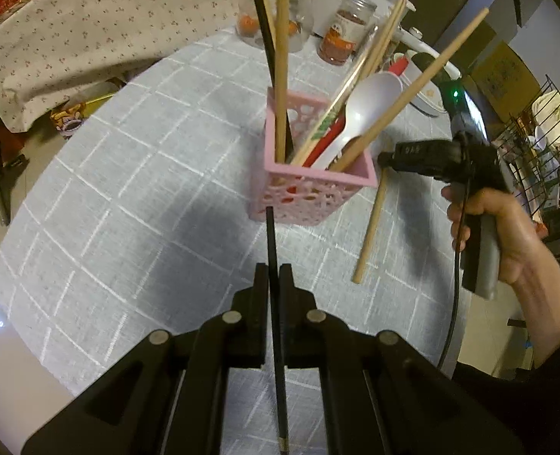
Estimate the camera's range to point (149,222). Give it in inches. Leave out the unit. 7.6
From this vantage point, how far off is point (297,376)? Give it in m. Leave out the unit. 0.189
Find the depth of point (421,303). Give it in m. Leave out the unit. 0.248
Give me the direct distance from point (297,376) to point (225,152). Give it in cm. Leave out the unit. 23.7
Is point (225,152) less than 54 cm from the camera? Yes
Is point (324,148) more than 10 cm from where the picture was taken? Yes
